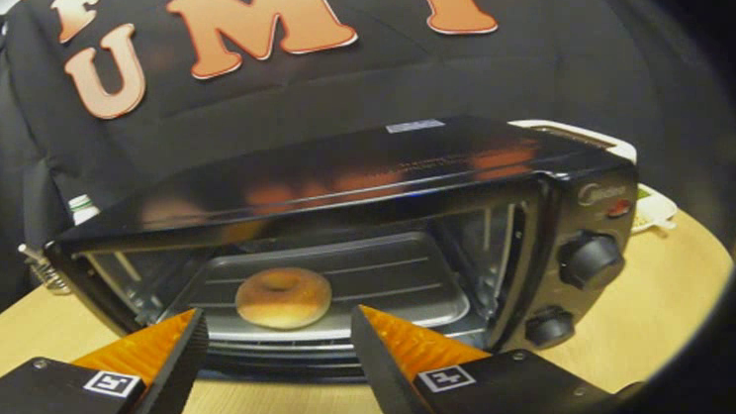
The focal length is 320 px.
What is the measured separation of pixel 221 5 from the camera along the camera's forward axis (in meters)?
0.502

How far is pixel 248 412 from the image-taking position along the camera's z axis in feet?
0.678

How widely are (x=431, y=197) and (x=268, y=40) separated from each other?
59.5cm

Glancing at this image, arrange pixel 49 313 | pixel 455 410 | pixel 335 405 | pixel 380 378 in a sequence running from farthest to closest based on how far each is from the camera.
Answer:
1. pixel 49 313
2. pixel 335 405
3. pixel 380 378
4. pixel 455 410

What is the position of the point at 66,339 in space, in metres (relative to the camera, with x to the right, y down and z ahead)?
(-0.419, 0.237, 0.279)

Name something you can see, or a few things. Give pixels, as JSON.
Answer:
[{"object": "dark band", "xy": [280, 362]}, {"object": "round tan bagel-like food", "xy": [282, 297]}, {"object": "grey metal tray", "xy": [417, 282]}, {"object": "black toaster oven", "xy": [348, 169]}]

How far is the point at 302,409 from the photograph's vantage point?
212mm

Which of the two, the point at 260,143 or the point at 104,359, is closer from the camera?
the point at 104,359

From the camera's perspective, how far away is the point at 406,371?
93 millimetres

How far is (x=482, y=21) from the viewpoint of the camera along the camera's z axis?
54.2cm

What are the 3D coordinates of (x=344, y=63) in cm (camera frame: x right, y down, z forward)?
(-3.0, -32.3, 58.5)

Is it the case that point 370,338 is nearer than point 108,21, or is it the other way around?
point 370,338

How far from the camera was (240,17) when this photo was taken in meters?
0.521

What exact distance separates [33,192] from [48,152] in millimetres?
160

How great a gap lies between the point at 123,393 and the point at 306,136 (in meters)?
0.647

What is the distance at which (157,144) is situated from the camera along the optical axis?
648mm

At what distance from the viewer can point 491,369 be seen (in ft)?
0.273

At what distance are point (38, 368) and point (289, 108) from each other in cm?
65.3
